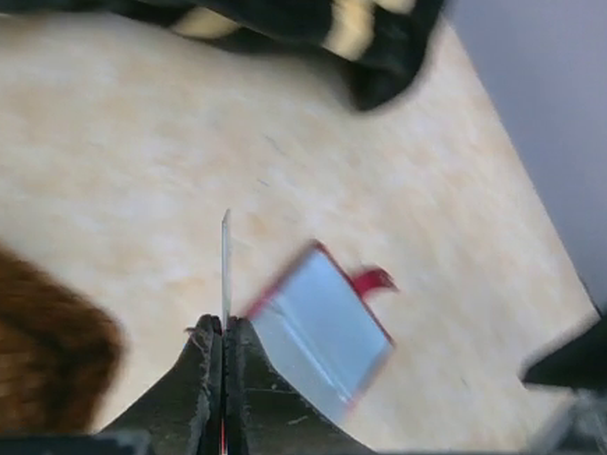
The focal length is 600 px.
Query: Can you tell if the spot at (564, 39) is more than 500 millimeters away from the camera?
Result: Yep.
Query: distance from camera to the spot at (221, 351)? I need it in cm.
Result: Approximately 11.6 centimeters.
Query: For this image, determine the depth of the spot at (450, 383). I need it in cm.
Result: Approximately 51.8 centimeters.
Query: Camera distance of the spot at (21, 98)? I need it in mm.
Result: Approximately 348 millimeters.
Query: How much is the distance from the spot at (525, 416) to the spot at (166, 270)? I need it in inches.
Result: Approximately 14.8 inches.
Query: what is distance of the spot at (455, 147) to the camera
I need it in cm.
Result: Approximately 65.6 centimeters.
